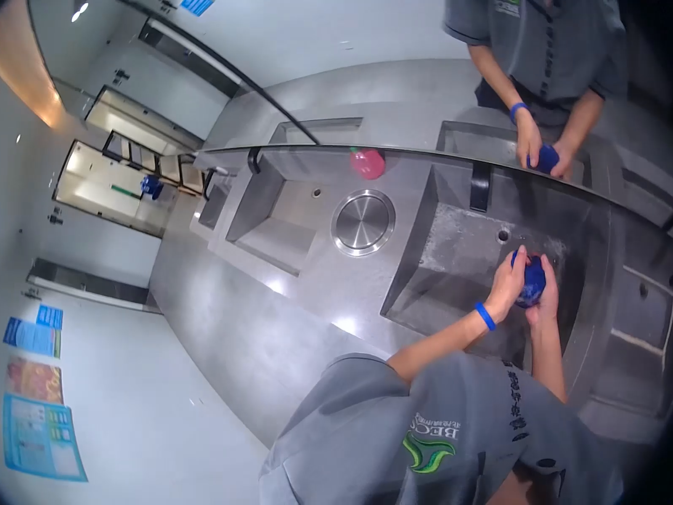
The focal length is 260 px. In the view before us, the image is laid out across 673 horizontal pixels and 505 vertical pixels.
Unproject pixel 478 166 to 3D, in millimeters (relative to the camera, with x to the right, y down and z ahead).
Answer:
(301, -177, 463)

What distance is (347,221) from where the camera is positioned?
0.76 meters

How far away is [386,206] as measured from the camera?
699mm

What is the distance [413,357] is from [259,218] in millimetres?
1013

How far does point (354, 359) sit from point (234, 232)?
0.94 meters

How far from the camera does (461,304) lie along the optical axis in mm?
665

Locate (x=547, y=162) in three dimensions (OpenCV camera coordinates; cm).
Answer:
(43.1, -17.6, 36.6)

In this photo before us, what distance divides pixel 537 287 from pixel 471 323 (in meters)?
0.15

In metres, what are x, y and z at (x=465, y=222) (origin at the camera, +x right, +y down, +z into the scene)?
(0.417, -0.096, 0.756)

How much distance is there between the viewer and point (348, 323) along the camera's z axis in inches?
28.10

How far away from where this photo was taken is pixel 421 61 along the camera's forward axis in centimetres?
172.2

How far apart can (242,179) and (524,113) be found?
3.695ft

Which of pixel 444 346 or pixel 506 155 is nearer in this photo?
pixel 444 346

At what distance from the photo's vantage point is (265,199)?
1.19 metres

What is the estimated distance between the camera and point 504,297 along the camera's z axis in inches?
13.79

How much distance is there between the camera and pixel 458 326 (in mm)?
362

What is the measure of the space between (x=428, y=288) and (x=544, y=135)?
0.56m

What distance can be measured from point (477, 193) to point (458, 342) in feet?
1.00

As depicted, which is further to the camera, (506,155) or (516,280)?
(506,155)

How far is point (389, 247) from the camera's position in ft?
2.23
